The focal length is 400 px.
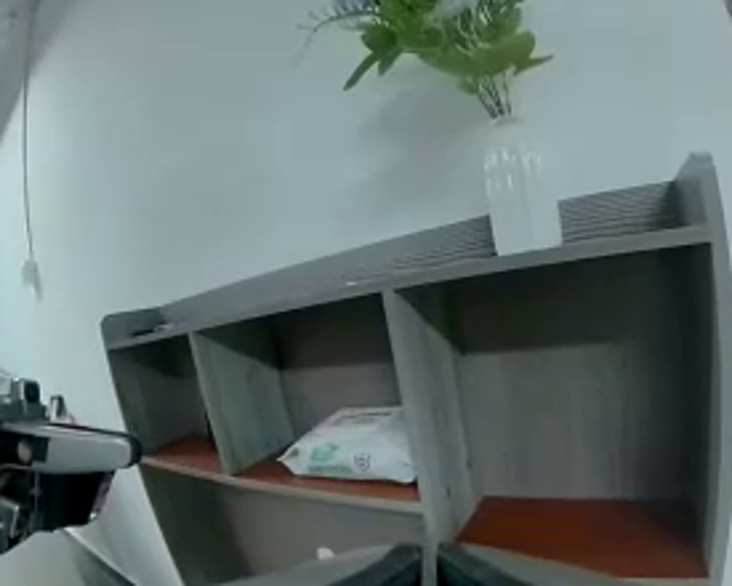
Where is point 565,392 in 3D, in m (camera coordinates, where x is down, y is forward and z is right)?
(0.104, 0.383, 0.211)

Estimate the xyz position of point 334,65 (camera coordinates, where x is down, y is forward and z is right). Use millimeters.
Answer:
(-307, 519, -48)

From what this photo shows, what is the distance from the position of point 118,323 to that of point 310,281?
0.43m

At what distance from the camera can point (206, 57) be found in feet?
2.20

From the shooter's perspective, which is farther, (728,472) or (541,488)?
(541,488)

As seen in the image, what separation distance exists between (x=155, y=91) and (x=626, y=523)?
105.4 cm

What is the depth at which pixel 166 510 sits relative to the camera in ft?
2.32

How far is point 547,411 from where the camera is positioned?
395mm

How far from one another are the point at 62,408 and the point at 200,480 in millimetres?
973

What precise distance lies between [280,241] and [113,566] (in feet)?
5.70

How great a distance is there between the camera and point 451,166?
441mm

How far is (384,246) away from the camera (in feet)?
1.59

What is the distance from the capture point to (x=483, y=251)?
0.41 m

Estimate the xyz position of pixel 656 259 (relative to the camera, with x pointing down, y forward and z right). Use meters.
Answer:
(-0.039, 0.325, 0.273)

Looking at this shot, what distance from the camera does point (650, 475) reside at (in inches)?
13.08

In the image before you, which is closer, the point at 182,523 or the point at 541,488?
the point at 541,488

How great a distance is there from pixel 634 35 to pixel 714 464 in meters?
0.41

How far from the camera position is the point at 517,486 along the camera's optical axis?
417 mm

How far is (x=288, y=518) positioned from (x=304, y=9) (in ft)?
2.73

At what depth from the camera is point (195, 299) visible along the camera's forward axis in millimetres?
715

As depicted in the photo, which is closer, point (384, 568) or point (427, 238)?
point (384, 568)

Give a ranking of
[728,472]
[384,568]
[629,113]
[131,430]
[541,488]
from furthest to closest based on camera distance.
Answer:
[131,430]
[541,488]
[629,113]
[728,472]
[384,568]

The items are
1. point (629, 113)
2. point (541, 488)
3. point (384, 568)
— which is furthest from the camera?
point (541, 488)
